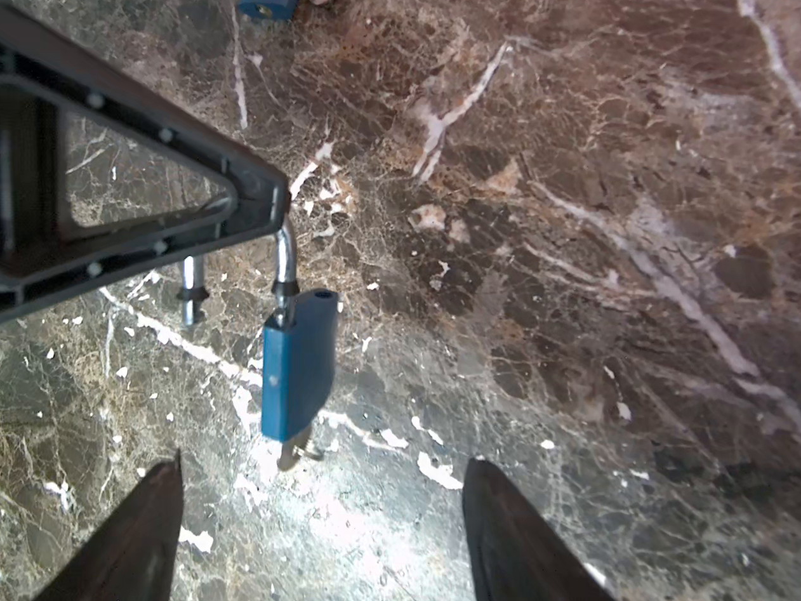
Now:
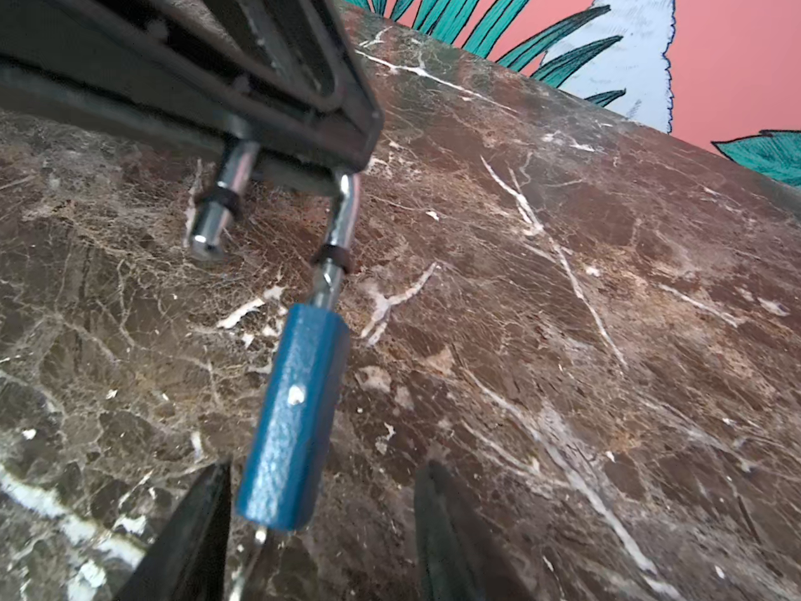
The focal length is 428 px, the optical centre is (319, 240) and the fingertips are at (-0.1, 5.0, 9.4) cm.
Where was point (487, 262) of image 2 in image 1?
[583, 14]
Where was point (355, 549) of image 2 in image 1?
[414, 370]
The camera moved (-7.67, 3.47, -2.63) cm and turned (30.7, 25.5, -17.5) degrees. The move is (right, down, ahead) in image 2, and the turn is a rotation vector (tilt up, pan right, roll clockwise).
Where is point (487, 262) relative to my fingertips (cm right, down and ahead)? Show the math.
In image 1: (583, 14)
Lens distortion: small
Without the rotation = (583, 14) rotated by (-30.7, -25.5, 17.5) degrees = (365, 318)
Shift in x = 365 − 487 = -122 px
Pixels from centre = 365 − 319 = 46 px
Depth = (focal length × move right − pixels from centre × move ahead) ÷ shift = (428 × (-7.67) − 46 × (-2.63)) ÷ (-122) = (-3282.76 − (-120.98)) ÷ (-122) = -3161.78 ÷ (-122) = 25.9 cm
Right of the camera = (x − centre x) × depth ÷ focal length = (487 − 319) × 25.9 ÷ 428 = 10.2 cm
Down from the camera = (y − centre y) × depth ÷ focal length = (262 − 240) × 25.9 ÷ 428 = 1.3 cm
Offset = (right, down, depth) − fingertips = (10.2, 1.3, 25.9) − (-0.1, 5.0, 9.4) = (10.3, -3.7, 16.5) cm
Would the fingertips close on that exact spot? no
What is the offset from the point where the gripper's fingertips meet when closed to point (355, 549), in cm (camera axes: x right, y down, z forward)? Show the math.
In image 1: (414, 370)
Lens distortion: small
Without the rotation = (414, 370) rotated by (-30.7, -25.5, 17.5) degrees = (103, 720)
Shift in x = 103 − 355 = -252 px
Pixels from centre = 103 − 319 = -216 px
Depth = (focal length × move right − pixels from centre × move ahead) ÷ shift = (428 × (-7.67) − (-216) × (-2.63)) ÷ (-252) = (-3282.76 − 568.08) ÷ (-252) = -3850.84 ÷ (-252) = 15.3 cm
Right of the camera ≈ 1.3 cm
Down from the camera ≈ 10.3 cm
Offset = (right, down, depth) − fingertips = (1.3, 10.3, 15.3) − (-0.1, 5.0, 9.4) = (1.4, 5.3, 5.9) cm
Would the fingertips close on that exact spot? no
